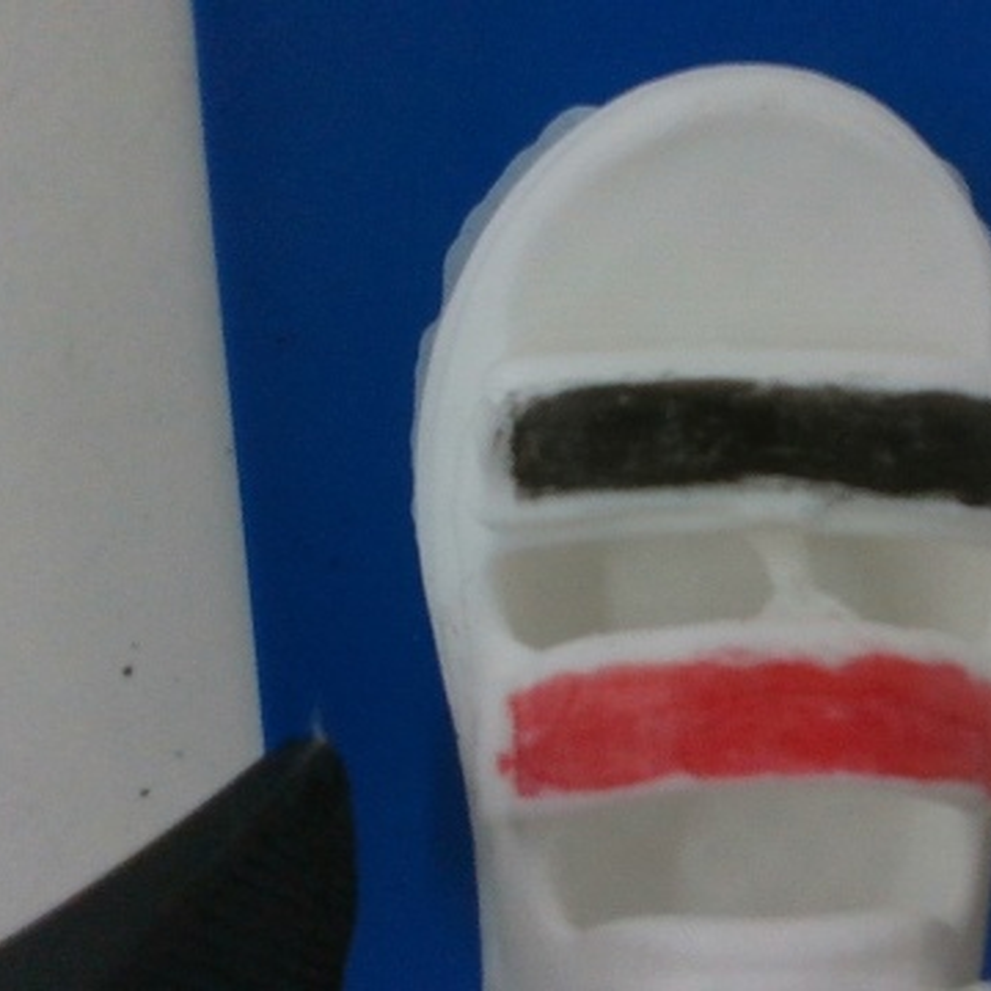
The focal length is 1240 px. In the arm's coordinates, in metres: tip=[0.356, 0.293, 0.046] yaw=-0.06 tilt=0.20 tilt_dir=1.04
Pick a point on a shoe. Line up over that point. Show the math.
Shoe: at (736, 595)
Going straight down, the gripper lands at: (725, 824)
Offset right in the picture ≈ -0.001 m
Offset up in the picture ≈ 0.025 m
Picture right, in the arm's axes = (cos(yaw), sin(yaw)) = (cos(-0.06), sin(-0.06)) = (0.998, -0.060)
Picture up, in the arm's axes = (-sin(yaw), cos(yaw)) = (0.060, 0.998)
Move = offset right × picture right + offset up × picture up = -0.001 × (0.998, -0.060) + 0.025 × (0.060, 0.998) = (0.001, 0.025) m
Target = tip + move = (0.356, 0.293) + (0.001, 0.025) = (0.357, 0.318) m
Distance to move = √(0.001² + 0.025²) = 0.025 m
Lined up before the move (within 0.02 m)? 0.025 ≥ 0.02, so no
